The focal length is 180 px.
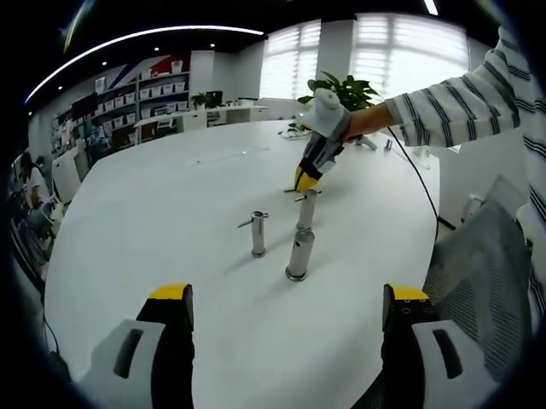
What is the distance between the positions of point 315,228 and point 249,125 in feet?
3.149

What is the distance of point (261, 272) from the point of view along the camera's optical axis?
204mm

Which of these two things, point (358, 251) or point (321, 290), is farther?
point (358, 251)

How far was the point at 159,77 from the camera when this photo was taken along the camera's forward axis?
2841 mm

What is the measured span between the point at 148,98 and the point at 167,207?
5.038m

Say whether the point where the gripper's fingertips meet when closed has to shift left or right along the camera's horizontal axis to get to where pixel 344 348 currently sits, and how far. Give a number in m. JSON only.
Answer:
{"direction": "right", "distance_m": 0.054}

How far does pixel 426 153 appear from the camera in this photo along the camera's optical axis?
43.09 inches

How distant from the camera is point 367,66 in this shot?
68.89 inches

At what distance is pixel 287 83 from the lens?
297.5 cm

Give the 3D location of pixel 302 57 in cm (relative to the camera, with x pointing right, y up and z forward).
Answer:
(32.5, 277.5, 245.9)

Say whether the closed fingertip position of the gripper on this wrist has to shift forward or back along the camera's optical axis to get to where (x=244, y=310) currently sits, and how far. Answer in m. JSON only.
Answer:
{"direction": "forward", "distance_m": 0.045}

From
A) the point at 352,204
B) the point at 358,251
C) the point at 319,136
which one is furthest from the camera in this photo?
the point at 352,204

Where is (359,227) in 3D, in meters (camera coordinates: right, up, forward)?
(0.127, -0.034, 0.288)

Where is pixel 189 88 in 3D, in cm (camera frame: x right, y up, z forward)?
(-255.3, 321.9, 355.7)

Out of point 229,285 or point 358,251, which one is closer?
point 229,285

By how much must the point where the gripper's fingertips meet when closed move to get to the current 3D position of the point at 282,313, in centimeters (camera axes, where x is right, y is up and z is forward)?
(-0.6, -5.0, 4.6)

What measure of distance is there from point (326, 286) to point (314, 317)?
0.141 ft

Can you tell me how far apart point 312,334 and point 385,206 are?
312mm

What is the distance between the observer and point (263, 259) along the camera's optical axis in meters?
0.221

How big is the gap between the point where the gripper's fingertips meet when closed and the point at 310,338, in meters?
0.075

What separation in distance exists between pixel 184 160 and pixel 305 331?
546 millimetres

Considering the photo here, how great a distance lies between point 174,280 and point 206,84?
5.470m

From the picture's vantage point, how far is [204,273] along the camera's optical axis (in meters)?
0.191

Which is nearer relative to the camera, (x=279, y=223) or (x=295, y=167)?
(x=279, y=223)

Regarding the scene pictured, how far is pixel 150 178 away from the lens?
1.243 feet

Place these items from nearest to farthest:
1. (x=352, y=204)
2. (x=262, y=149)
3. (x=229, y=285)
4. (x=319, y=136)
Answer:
1. (x=229, y=285)
2. (x=319, y=136)
3. (x=352, y=204)
4. (x=262, y=149)

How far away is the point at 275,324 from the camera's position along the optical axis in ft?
0.497
